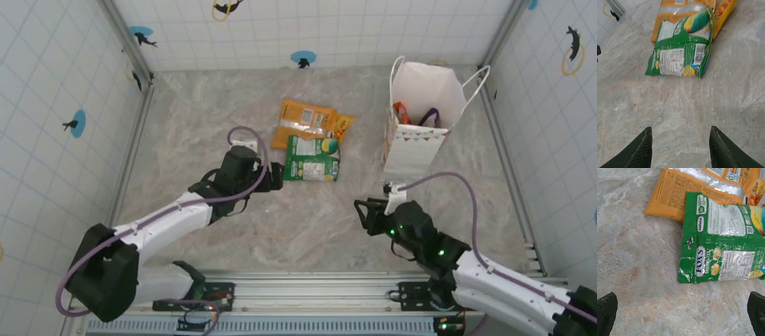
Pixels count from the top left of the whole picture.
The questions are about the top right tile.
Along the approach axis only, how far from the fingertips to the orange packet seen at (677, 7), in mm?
The approach depth from the fingertips to the orange packet seen at (677, 7) is about 295 mm.
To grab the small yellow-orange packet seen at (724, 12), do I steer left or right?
The small yellow-orange packet seen at (724, 12) is positioned to the gripper's right.
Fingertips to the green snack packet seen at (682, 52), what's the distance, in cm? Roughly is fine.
From the end effector fingertips to the green snack packet seen at (682, 52) it is 18 cm.
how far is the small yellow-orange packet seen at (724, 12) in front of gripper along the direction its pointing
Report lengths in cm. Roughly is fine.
The small yellow-orange packet seen at (724, 12) lies ahead of the gripper tips, along the gripper axis, by 22 cm.
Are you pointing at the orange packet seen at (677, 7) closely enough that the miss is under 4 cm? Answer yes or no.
no
